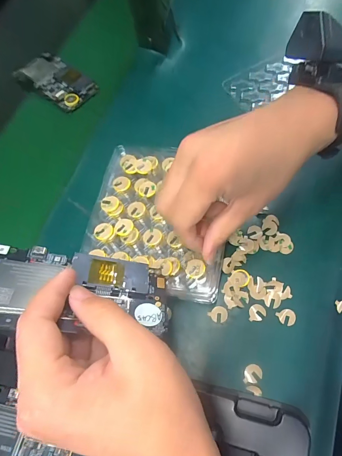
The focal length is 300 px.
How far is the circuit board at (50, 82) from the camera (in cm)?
44.9
